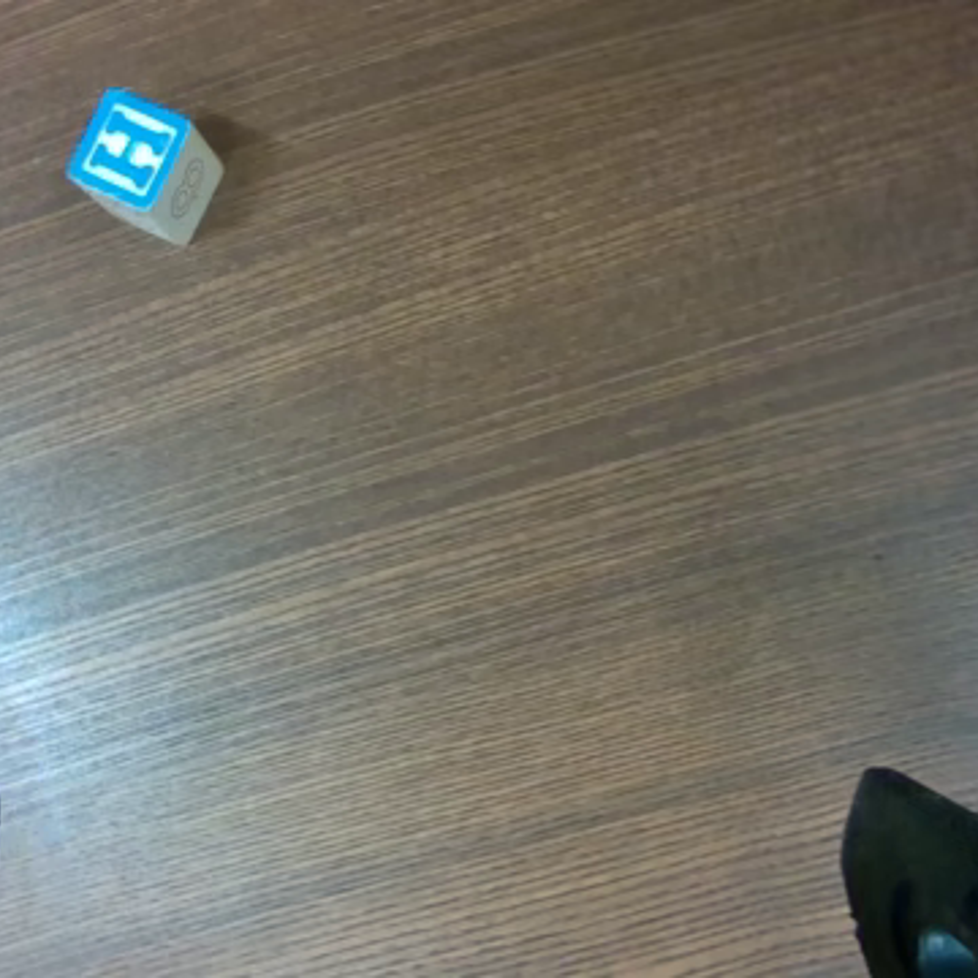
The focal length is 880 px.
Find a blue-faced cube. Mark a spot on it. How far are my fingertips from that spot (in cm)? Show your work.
Where the fingertips would meet: pixel (419, 810), depth ≈ 9.5 cm
Blue-faced cube: pixel (148, 172), depth ≈ 25.9 cm
Ahead = object depth - fingertip depth = 25.9 - 9.5 = 16.4 cm
Right of the fingertips ≈ -8.0 cm
Down from the fingertips ≈ -12.7 cm
Total distance = √(ahead² + right² + down²) = √(16.4² + (-8.0)² + (-12.7)²) = 22.2 cm
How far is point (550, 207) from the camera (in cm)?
27.5
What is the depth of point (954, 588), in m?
0.249
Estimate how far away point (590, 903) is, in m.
0.251
